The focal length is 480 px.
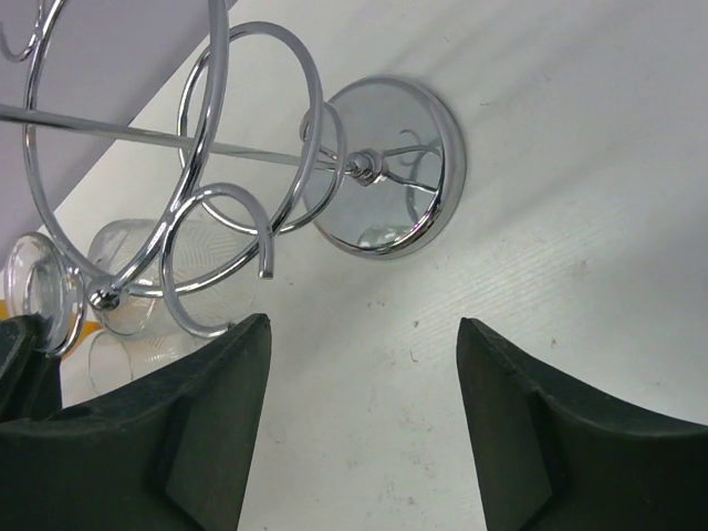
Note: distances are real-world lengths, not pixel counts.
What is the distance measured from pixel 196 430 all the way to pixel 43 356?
198mm

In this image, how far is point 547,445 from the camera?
75 millimetres

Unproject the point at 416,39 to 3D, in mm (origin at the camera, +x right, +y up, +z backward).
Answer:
(50, 180, -379)

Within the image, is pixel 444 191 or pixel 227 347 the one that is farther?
pixel 444 191

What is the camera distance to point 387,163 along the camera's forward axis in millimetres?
381

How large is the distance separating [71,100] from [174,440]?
22.11 inches

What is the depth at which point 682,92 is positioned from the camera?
28.7 cm

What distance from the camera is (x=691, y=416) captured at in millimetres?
291

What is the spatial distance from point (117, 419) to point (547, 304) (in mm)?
316

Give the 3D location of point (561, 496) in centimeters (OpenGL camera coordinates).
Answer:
(3.1, -3.4, -6.9)

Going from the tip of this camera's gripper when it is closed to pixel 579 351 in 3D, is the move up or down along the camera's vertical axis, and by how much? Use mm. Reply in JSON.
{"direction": "down", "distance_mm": 41}

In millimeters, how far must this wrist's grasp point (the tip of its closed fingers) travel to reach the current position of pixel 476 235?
233

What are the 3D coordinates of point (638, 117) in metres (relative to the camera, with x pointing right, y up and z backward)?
(0.183, 0.095, -0.300)

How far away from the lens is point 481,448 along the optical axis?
11.8 cm

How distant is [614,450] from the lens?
5.4cm

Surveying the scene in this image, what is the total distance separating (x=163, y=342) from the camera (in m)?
0.435

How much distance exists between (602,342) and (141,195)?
50.6 cm

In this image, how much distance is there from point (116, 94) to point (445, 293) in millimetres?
432

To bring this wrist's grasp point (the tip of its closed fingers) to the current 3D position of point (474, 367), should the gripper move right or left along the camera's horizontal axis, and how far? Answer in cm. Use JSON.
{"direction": "right", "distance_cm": 2.9}

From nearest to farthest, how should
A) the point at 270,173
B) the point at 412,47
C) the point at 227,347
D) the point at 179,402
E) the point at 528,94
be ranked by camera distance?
1. the point at 179,402
2. the point at 227,347
3. the point at 528,94
4. the point at 412,47
5. the point at 270,173

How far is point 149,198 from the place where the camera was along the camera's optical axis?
56.3cm

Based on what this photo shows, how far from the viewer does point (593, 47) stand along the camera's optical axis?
0.312m

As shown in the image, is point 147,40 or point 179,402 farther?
point 147,40

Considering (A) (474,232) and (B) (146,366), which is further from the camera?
(B) (146,366)

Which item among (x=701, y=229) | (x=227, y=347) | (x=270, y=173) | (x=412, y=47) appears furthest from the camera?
(x=270, y=173)

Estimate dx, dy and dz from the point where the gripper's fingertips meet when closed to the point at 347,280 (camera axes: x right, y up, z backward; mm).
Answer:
(-7, 5, -274)

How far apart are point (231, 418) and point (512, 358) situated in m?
0.064
